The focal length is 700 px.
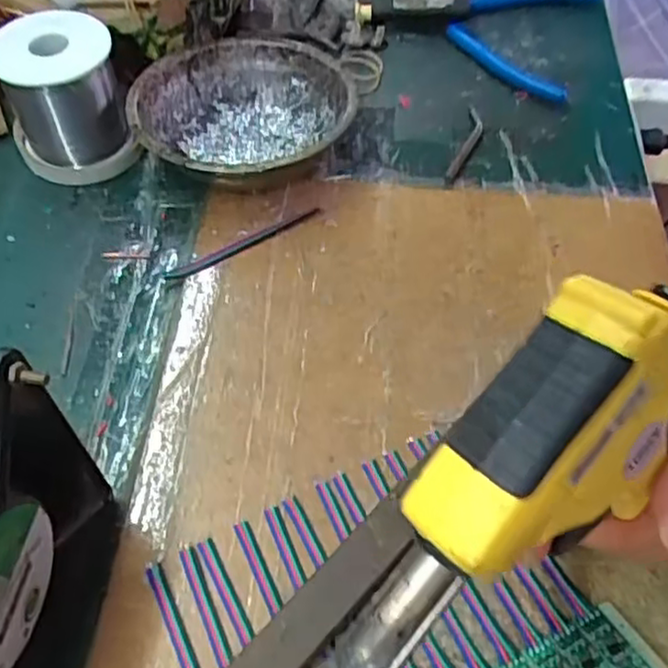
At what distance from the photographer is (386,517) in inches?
11.00

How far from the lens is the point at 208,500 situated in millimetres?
298

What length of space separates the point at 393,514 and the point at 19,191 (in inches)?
11.58

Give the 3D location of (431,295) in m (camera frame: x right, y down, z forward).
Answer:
(0.052, -0.021, 0.368)

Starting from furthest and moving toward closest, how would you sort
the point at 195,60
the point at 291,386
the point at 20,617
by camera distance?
the point at 195,60 → the point at 291,386 → the point at 20,617

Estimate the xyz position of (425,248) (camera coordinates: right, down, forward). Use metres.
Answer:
(0.051, -0.048, 0.386)

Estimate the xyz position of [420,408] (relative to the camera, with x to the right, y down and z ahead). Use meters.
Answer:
(0.041, 0.035, 0.327)

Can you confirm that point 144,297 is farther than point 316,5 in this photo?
No

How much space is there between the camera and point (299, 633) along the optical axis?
25.2 cm

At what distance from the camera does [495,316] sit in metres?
0.36

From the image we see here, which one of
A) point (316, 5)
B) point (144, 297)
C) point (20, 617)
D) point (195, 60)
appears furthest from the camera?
point (316, 5)

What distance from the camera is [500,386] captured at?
178 mm

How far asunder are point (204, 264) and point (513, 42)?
0.29 m

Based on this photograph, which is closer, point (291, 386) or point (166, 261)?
point (291, 386)

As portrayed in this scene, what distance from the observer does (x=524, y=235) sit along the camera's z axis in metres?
0.40

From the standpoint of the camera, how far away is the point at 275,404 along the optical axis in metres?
0.33

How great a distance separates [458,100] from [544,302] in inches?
6.59

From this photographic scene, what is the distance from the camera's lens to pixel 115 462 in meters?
0.31

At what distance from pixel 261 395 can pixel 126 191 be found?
16.4 cm

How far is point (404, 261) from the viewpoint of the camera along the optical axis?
379 millimetres

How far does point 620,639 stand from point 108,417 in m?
0.24

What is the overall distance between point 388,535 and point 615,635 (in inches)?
3.63

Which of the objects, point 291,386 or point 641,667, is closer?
point 641,667
